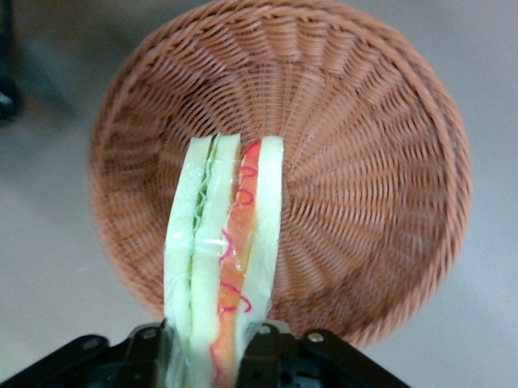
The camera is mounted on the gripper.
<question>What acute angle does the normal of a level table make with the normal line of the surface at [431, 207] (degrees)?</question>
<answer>56 deg</answer>
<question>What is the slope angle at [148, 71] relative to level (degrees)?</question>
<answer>59 deg</answer>
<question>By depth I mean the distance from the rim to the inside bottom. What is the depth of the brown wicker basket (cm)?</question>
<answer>4.9 cm</answer>
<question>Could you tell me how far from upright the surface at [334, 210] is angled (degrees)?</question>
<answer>86 deg</answer>
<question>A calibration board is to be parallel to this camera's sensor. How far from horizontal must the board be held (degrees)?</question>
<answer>16 deg</answer>
